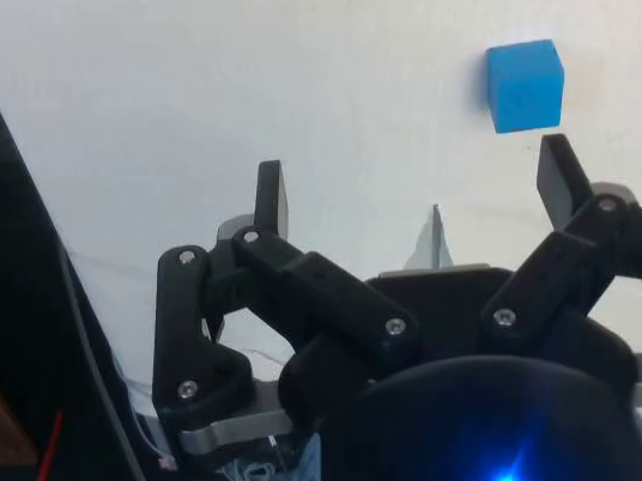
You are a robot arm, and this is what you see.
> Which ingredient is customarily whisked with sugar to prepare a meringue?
Egg whites
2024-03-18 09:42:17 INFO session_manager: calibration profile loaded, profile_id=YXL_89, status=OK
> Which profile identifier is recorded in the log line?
YXL_89
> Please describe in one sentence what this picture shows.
The picture shows a black two-fingered robotic gripper, open above a white surface, with a blue block lying near one of its fingers.
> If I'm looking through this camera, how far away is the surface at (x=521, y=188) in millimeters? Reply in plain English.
The camera is separated from the surface at (x=521, y=188) by 681 millimetres.
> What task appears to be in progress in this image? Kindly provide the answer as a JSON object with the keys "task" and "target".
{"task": "possibly approaching an object to grasp it", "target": "blue block"}
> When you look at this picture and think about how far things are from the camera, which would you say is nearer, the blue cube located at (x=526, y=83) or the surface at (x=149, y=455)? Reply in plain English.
Checking the blue cube located at (x=526, y=83) against the surface at (x=149, y=455), the one with less depth is the blue cube located at (x=526, y=83).
